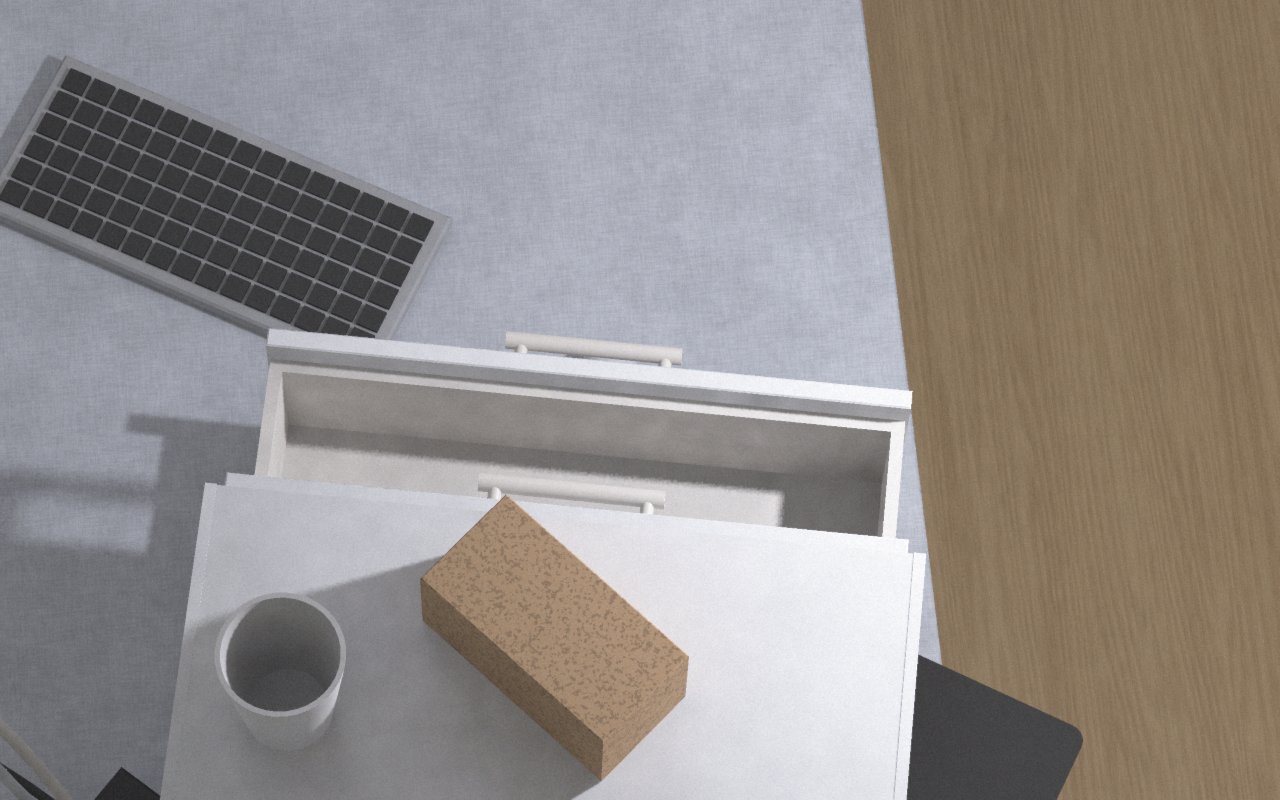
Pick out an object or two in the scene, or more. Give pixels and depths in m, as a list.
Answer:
- cup (282, 667): 2.712 m
- keyboard (214, 211): 3.335 m

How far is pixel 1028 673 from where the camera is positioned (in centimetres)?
416.7

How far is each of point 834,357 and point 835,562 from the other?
58.5 cm

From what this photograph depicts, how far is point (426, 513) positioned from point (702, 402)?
257mm

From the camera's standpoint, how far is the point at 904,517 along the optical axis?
3.277m

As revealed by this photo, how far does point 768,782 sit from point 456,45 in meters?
0.872

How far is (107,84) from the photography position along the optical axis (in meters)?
3.371

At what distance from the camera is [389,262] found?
3323 mm

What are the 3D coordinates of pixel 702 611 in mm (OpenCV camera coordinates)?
(36, 121, 2737)

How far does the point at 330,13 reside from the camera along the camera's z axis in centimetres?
341.5

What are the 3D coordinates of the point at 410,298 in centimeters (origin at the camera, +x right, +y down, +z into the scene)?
(-15.9, -7.0, 331.8)

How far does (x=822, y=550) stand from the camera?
275.3cm

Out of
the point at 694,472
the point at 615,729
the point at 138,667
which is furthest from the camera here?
the point at 138,667

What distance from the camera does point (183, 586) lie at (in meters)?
3.247

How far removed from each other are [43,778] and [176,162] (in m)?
0.479

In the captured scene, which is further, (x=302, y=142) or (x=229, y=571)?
(x=302, y=142)

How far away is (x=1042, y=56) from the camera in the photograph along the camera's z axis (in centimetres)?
439.5
